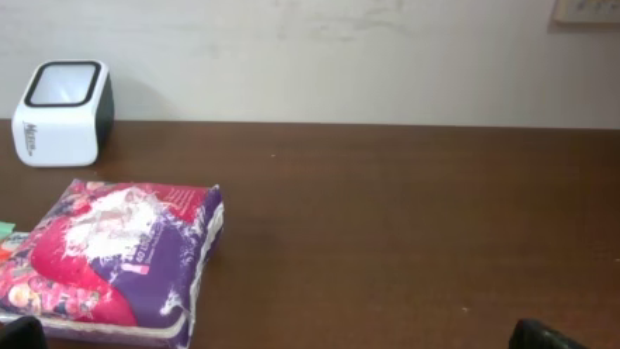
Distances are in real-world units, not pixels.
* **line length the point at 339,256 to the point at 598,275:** 20.7 centimetres
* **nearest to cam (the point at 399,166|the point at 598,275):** The point at 598,275
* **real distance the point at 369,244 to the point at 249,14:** 32.0 centimetres
